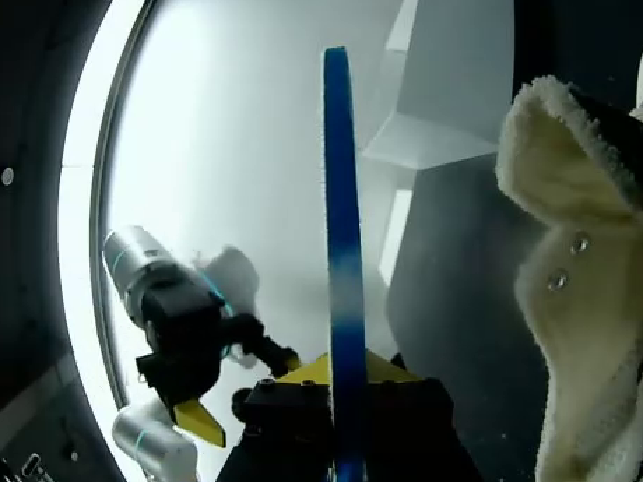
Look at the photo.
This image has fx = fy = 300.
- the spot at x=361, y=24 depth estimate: 1.36 meters
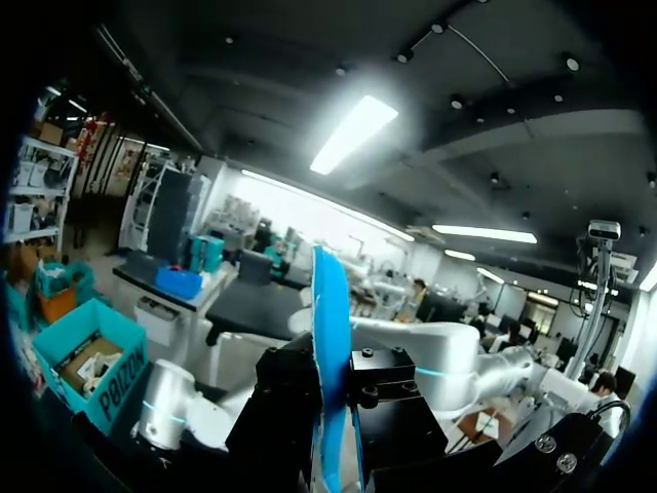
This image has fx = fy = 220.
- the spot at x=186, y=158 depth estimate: 4.75 meters
